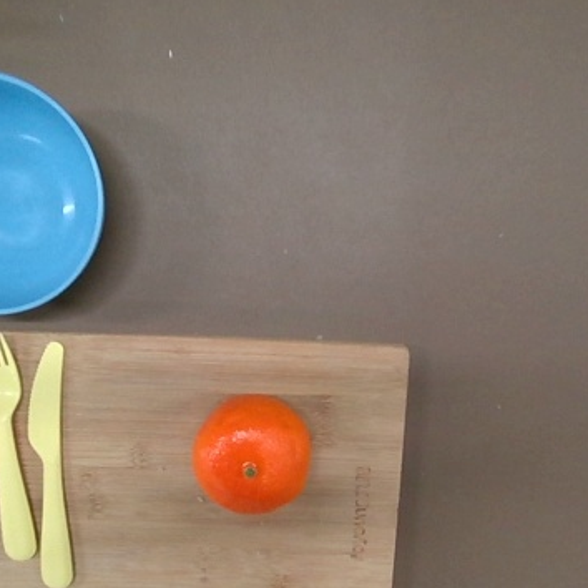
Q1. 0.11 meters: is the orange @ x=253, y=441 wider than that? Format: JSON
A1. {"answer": false}

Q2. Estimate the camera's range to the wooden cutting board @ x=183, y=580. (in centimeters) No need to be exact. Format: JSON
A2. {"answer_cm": 46}

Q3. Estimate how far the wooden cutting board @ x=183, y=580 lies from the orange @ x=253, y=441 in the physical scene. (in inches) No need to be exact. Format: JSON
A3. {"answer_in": 6}

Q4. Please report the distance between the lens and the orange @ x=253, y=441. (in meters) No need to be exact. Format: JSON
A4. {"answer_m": 0.38}

